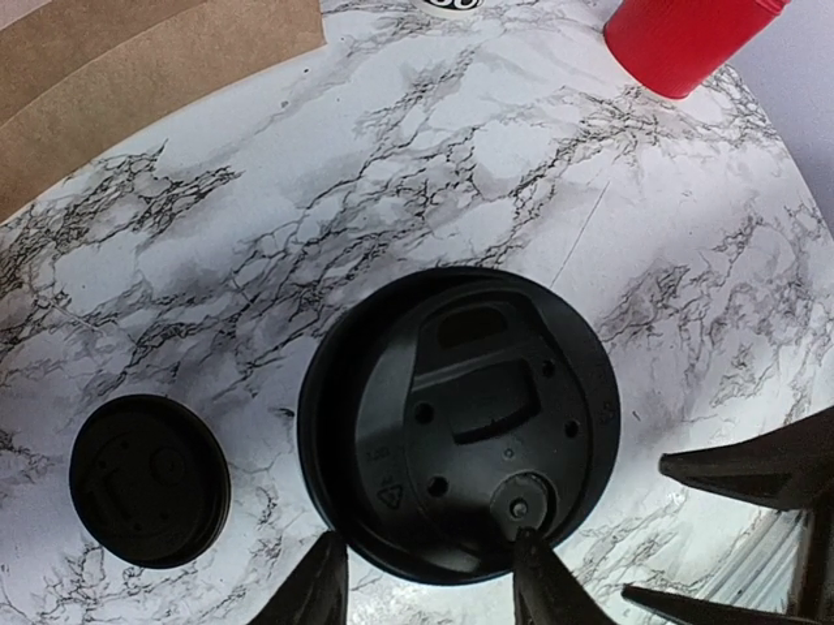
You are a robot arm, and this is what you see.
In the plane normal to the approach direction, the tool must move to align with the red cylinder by 20.0 cm to the right and 17.9 cm up.
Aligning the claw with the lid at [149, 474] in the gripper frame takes 12.8 cm to the left and 4.7 cm down.
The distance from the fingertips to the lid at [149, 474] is 15.0 cm.
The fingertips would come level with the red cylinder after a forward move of 28.3 cm.
